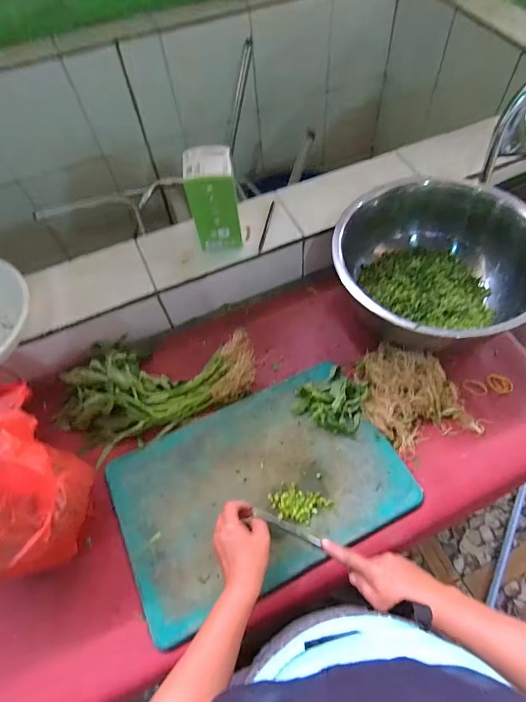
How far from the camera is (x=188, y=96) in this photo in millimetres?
1476

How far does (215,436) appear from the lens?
0.68 meters

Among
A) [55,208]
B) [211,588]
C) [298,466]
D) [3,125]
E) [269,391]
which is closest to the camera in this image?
[211,588]

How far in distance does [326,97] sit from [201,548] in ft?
5.64

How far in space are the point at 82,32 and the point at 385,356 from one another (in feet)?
4.83

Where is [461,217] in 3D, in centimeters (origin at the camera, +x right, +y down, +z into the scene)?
(37.0, -24.5, 74.1)

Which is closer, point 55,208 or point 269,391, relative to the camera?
point 269,391

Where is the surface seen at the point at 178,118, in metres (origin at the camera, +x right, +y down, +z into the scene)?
(-0.297, -0.825, 1.523)

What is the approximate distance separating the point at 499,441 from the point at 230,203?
619 millimetres

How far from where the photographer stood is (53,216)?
165.5 centimetres

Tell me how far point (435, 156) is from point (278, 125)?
0.96 metres

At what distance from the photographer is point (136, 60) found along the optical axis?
1378 millimetres

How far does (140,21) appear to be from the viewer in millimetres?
1412

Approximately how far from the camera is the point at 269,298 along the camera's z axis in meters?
0.83

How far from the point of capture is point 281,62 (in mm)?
1506

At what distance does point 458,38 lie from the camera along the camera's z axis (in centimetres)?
135.5

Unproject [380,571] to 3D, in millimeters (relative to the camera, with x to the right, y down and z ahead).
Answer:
(149, 279, 471)

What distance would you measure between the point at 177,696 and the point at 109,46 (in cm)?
162.2

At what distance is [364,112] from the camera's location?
177.4cm

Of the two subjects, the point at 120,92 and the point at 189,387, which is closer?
the point at 189,387

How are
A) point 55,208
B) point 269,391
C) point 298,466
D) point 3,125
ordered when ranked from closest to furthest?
point 298,466 → point 269,391 → point 3,125 → point 55,208

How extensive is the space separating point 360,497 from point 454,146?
0.79 metres

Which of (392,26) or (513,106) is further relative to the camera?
(392,26)
